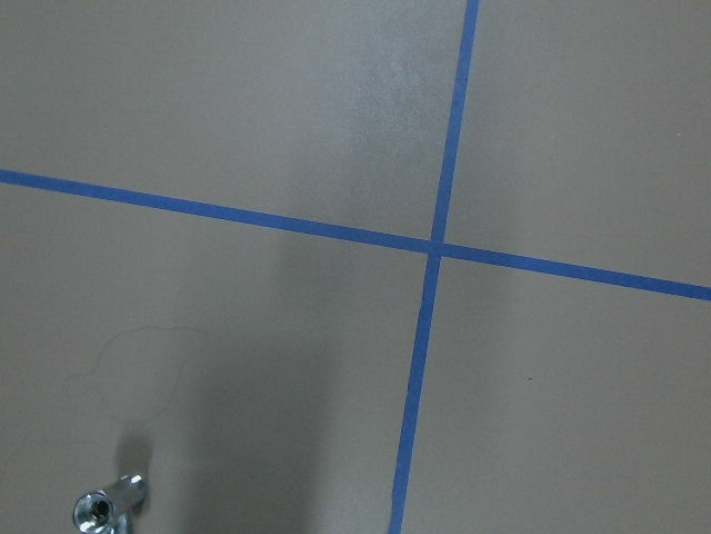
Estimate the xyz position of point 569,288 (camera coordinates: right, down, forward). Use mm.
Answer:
(160, 18, 384)

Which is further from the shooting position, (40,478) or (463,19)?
(463,19)

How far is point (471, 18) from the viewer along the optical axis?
42.0cm

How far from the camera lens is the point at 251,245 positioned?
0.39 m

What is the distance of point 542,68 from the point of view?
413mm

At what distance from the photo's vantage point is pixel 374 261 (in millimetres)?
386

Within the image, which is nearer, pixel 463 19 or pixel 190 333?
pixel 190 333

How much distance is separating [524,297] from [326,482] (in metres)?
0.20

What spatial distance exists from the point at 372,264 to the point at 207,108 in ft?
0.59

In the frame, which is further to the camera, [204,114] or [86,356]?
[204,114]

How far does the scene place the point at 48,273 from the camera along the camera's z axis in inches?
15.07

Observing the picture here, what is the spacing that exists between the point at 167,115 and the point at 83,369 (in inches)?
7.99

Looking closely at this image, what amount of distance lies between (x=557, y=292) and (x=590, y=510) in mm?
154

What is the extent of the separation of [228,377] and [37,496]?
0.15m

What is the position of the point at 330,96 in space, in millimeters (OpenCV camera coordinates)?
(-20, -134, 408)

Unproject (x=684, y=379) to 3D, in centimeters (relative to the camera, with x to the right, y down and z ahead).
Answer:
(24.1, 8.4, 37.4)

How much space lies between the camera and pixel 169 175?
0.40 meters

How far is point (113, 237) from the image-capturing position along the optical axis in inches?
15.26

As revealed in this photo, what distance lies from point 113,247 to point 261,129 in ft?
0.47

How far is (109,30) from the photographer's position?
1.364 feet

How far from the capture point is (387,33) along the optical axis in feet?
1.37
